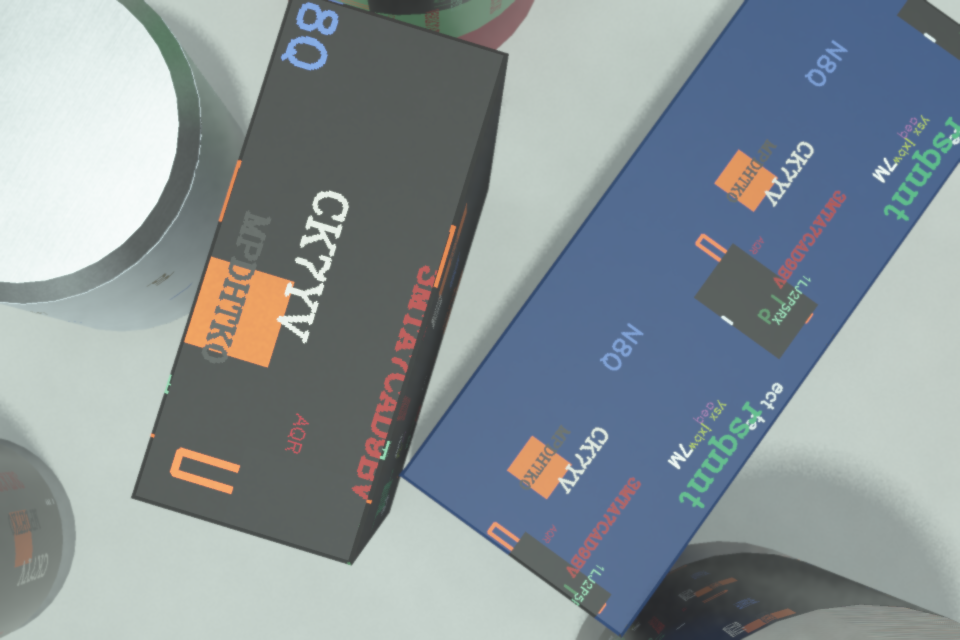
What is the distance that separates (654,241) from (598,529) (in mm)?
65

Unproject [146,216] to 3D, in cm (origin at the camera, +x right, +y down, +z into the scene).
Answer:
(-6.9, -2.1, 33.4)

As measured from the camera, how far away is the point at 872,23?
1.180 feet

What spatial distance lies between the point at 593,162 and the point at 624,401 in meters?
0.112

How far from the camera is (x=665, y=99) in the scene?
0.449 m

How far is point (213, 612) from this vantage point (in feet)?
1.436

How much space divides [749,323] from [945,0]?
0.151 meters

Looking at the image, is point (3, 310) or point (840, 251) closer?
point (840, 251)

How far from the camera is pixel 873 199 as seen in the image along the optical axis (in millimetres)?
357

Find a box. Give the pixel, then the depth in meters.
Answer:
(328, 281), 0.277 meters

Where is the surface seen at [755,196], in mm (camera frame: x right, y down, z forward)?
(61, -27, 357)

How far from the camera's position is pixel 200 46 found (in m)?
0.447

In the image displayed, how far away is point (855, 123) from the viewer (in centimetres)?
35.8

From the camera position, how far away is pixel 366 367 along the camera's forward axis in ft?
0.907

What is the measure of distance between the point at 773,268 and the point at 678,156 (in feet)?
0.107

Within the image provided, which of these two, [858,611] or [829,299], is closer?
[858,611]

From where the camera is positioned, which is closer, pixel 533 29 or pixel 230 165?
pixel 230 165

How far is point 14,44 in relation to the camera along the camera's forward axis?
13.22 inches
